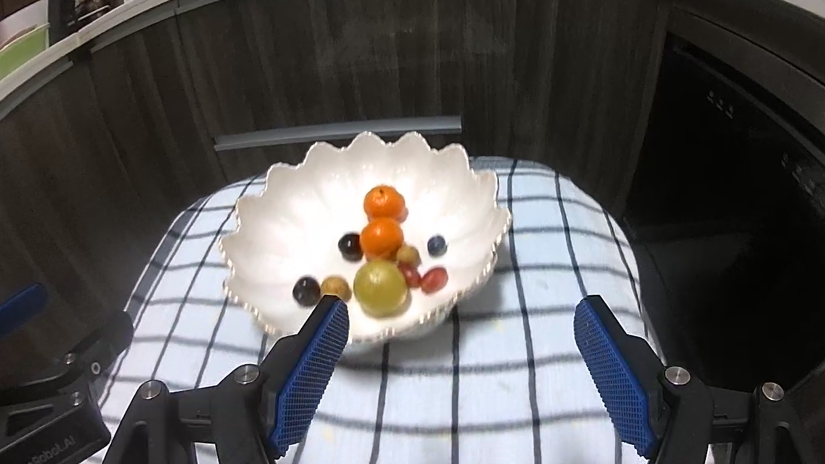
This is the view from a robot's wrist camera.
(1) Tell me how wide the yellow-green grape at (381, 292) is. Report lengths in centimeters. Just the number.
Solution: 5
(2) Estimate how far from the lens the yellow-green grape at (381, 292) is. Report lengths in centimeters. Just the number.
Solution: 29
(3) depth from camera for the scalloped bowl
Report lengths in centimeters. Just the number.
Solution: 39
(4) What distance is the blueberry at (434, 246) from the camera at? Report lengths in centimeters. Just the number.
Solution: 36
